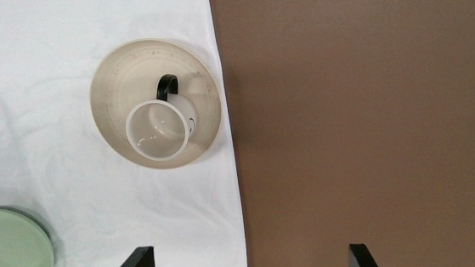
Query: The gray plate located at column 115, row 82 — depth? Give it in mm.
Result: 562 millimetres or so.
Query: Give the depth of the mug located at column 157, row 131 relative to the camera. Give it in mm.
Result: That's 581 millimetres.
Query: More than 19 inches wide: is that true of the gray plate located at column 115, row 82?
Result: no
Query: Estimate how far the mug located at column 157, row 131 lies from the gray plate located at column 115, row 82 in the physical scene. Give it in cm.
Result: I'd say 10.9 centimetres.
